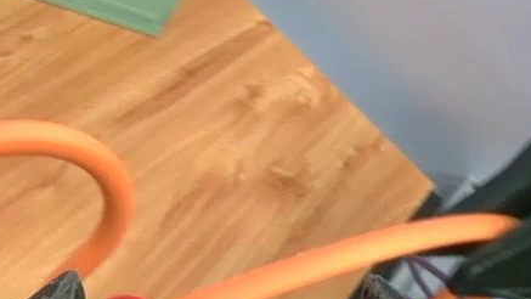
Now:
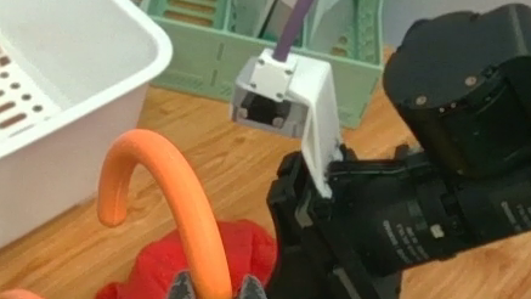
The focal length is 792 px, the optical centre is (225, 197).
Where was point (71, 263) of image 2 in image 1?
out of view
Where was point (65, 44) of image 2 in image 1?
out of view
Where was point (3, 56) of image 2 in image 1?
out of view
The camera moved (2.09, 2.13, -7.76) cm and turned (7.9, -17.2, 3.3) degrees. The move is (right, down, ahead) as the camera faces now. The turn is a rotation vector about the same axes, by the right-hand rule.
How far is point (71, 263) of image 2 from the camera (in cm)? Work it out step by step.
In image 1: out of view, so can't triangulate
Depth: about 68.8 cm
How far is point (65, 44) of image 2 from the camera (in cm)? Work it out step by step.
In image 1: out of view, so can't triangulate
Depth: about 73.8 cm
